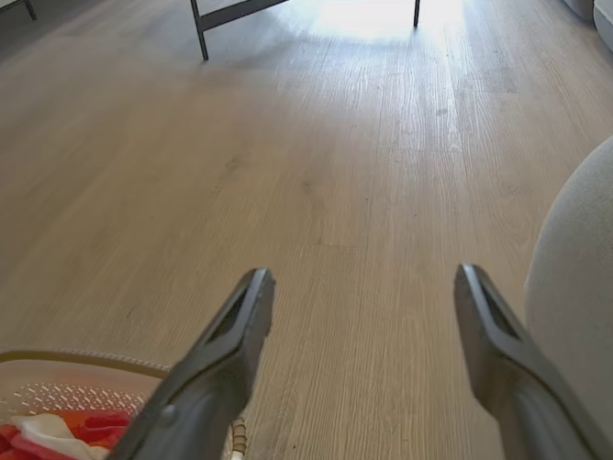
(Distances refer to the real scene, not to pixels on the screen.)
- Give an estimate of the distance between the spot at pixel 514,384 and the spot at pixel 561,409. A rough figure will do. Tell me briefly.
- Around 1 centimeter.
- how far away is the spot at pixel 207,364 from the camera in this shot
A rough figure will do. Tell me briefly.
- It's roughly 9 centimeters from the lens.
- Which sits further from the lens, the spot at pixel 321,105 or the spot at pixel 469,279? Tell me briefly.
- The spot at pixel 321,105 is the more distant one.
- From where this photo was taken, how far away is the spot at pixel 561,409? A rough figure will do. Tell me briefly.
- The depth is 7 centimeters.
